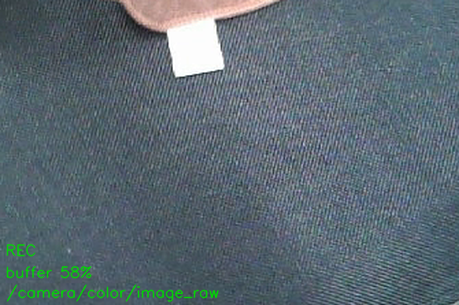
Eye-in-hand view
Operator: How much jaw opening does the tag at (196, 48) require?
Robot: Roughly 0.027 m.
